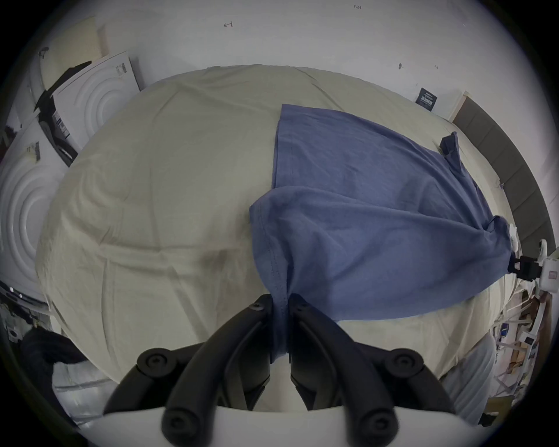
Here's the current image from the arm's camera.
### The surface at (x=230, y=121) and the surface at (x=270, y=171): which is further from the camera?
The surface at (x=230, y=121)

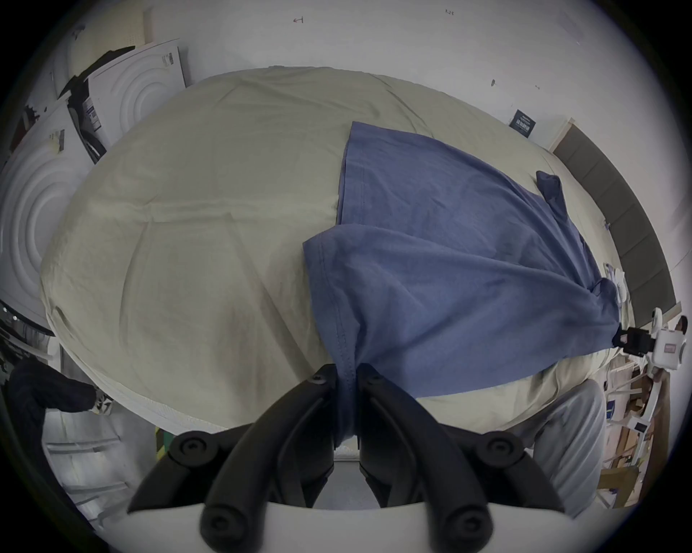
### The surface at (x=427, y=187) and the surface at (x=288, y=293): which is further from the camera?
The surface at (x=427, y=187)

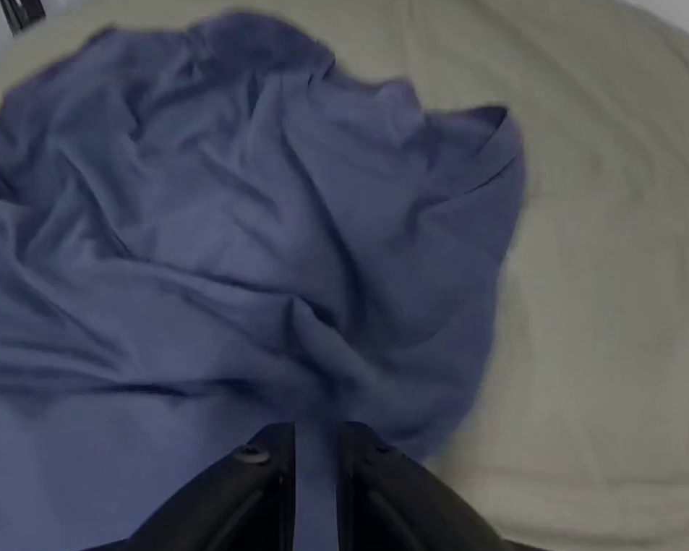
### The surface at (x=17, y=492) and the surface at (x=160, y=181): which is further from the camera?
The surface at (x=160, y=181)

